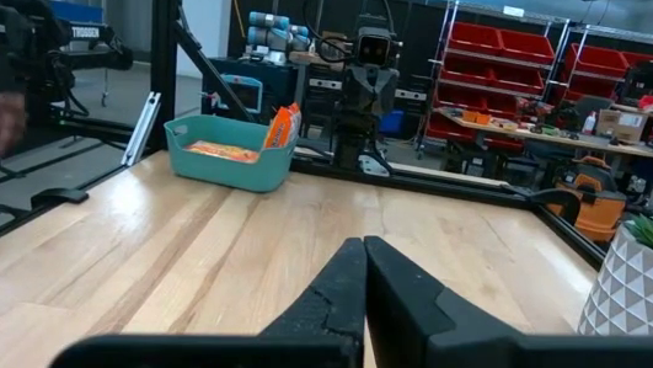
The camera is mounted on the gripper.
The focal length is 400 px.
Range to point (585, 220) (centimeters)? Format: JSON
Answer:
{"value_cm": 266.1}
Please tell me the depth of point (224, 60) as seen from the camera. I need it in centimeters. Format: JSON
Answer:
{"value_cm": 272.7}
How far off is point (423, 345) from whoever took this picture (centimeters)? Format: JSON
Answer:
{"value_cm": 5.9}
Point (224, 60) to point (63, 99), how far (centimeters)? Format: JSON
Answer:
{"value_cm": 208.7}
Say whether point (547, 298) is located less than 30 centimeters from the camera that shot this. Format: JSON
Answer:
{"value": false}
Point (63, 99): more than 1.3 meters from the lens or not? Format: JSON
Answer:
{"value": false}
